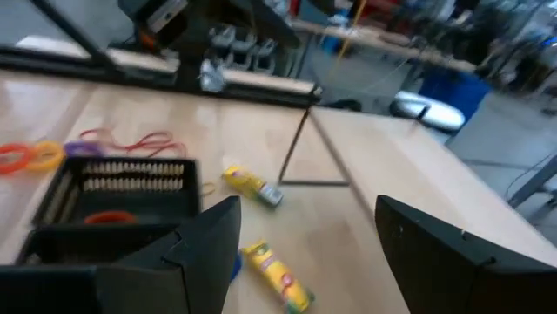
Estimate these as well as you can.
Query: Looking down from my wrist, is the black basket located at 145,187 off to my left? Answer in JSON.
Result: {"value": true}
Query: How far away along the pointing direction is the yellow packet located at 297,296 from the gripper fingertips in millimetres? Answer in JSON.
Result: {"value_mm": 140}
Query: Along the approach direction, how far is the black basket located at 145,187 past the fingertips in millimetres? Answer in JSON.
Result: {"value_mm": 248}
